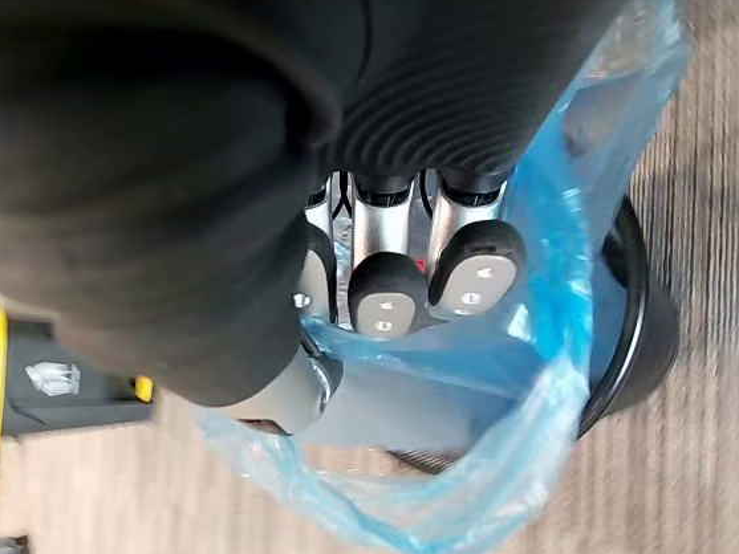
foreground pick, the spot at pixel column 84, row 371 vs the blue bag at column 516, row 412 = blue bag at column 516, row 412
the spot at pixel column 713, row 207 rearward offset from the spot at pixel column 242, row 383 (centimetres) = 28.5
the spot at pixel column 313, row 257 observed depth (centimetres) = 10.9
